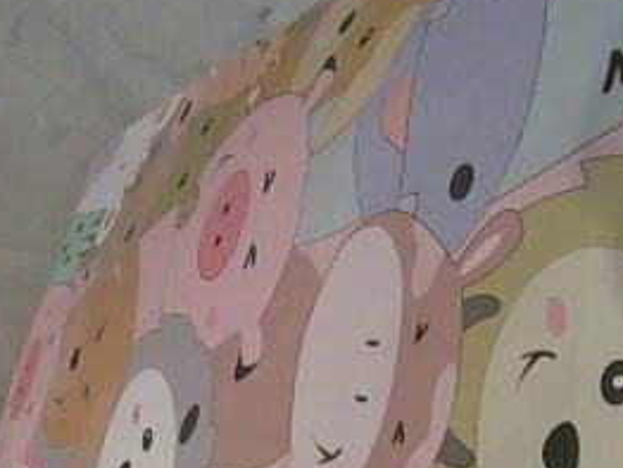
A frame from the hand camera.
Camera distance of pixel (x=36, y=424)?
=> 281 mm.
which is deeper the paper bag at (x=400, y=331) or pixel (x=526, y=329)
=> The paper bag at (x=400, y=331).
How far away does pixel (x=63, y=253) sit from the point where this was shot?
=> 333 mm.
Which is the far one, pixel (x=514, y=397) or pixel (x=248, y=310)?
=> Pixel (x=248, y=310).
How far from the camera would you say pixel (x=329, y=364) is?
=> 168 mm.
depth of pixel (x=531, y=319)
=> 133 mm.
